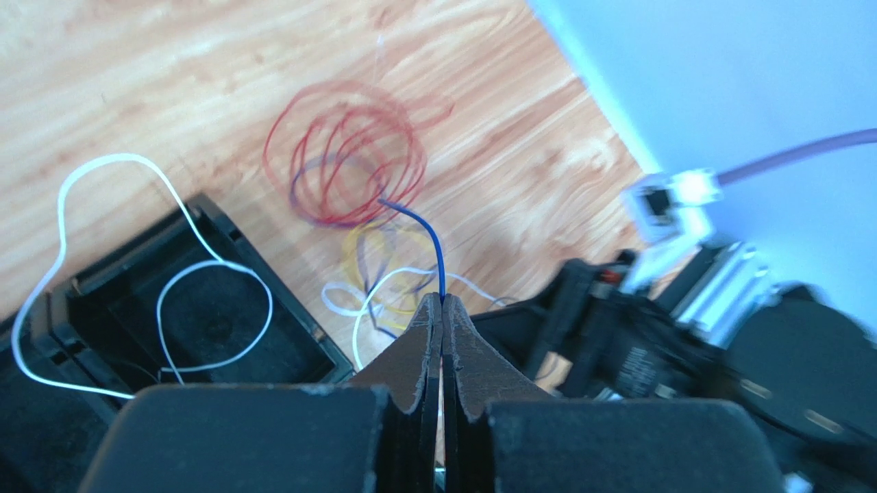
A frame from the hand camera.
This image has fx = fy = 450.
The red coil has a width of 0.149 metres.
